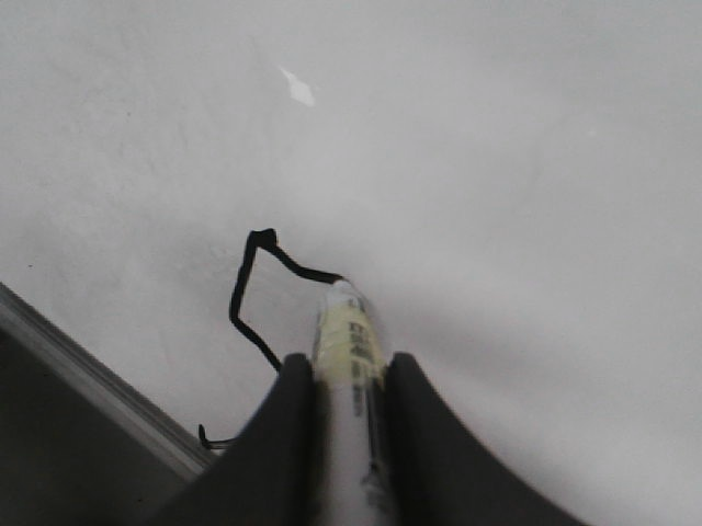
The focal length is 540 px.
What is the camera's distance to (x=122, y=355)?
0.234 m

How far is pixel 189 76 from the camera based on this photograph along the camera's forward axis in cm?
18.8

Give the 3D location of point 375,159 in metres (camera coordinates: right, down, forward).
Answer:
(0.006, -0.029, 0.166)

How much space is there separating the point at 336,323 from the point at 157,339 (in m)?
0.115

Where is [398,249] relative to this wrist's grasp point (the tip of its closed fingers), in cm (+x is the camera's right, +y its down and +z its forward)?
(1.3, -3.3, 5.2)

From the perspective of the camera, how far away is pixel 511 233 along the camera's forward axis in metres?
0.153

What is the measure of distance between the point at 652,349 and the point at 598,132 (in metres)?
0.059

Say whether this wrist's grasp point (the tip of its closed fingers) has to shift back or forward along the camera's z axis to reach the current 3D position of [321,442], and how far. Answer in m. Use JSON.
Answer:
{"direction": "back", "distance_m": 0.024}

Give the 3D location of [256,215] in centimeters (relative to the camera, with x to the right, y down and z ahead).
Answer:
(-3.5, -1.3, 19.0)

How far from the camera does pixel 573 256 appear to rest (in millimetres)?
147

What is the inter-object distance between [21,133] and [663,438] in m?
0.262

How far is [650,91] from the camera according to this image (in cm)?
13.1

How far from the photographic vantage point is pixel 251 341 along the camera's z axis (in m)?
0.202

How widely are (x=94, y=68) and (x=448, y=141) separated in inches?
5.53

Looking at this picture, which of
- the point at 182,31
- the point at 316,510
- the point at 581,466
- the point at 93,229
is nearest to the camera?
the point at 316,510

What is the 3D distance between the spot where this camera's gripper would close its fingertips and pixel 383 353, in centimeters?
6.4

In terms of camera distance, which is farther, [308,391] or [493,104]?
[493,104]

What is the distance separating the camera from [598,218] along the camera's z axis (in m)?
0.143

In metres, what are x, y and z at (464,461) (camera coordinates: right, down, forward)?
(0.015, 0.029, 0.075)

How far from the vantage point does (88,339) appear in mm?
241

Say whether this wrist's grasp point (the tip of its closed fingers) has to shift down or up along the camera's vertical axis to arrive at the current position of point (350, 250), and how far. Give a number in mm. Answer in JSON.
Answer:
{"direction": "up", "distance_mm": 32}

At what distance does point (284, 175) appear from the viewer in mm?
181

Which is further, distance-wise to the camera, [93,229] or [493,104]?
[93,229]

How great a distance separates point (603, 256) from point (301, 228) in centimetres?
9.4

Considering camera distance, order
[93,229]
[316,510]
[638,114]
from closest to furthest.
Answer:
[316,510], [638,114], [93,229]

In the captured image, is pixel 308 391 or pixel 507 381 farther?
pixel 507 381

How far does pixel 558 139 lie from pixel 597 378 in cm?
6.8
